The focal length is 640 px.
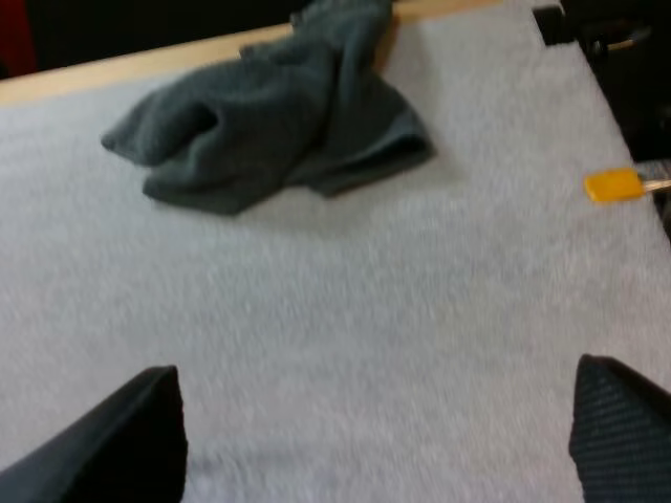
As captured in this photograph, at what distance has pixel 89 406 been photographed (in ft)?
1.330

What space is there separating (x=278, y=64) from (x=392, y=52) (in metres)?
0.114

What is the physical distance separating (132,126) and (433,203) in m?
0.290

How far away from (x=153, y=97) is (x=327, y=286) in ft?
0.858

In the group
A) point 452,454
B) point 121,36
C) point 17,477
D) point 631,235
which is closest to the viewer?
point 17,477

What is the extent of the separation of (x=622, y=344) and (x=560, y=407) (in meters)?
0.054

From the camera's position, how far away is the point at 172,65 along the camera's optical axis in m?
0.692

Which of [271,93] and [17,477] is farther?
[271,93]

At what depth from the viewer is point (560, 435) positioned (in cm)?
33.1

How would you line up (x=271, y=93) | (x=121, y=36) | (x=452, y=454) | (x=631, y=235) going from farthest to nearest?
1. (x=121, y=36)
2. (x=271, y=93)
3. (x=631, y=235)
4. (x=452, y=454)

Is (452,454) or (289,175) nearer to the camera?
(452,454)

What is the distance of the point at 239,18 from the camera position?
0.893m

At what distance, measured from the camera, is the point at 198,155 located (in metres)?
0.496

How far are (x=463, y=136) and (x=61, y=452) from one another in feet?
1.550

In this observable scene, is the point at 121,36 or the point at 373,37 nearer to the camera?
the point at 373,37

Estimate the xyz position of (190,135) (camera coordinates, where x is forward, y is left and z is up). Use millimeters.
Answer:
(530, 126, 104)

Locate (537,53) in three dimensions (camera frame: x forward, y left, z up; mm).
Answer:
(568, -171, 183)

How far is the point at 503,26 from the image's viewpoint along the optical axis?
60.8 centimetres

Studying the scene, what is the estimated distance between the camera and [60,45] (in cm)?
106.4

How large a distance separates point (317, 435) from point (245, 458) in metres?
0.041

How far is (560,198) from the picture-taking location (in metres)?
0.448

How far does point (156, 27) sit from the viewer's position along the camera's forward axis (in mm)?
952

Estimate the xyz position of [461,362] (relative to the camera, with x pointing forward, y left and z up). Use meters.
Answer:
(0.373, -0.069, -0.059)
